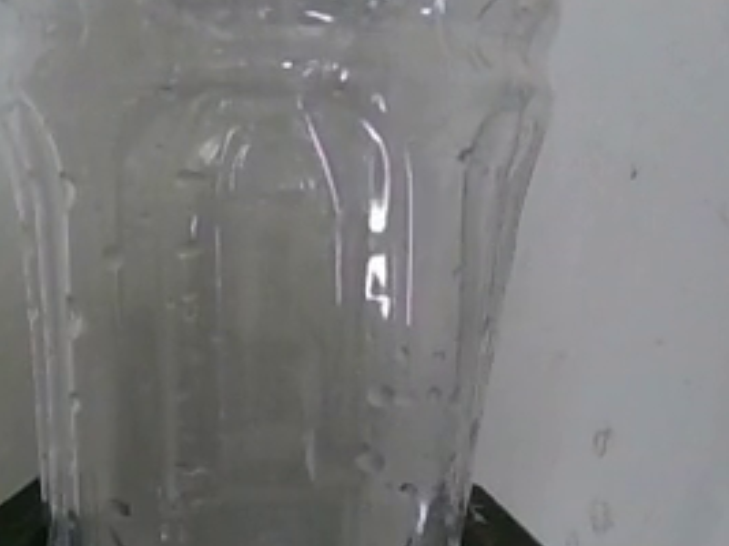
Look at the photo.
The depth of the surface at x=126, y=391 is 14.6 centimetres.
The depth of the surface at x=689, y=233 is 21.2 centimetres.
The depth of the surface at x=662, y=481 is 21.5 centimetres.
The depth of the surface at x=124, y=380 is 14.6 centimetres.
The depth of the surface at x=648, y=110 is 20.4 centimetres.
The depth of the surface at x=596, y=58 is 19.8 centimetres.
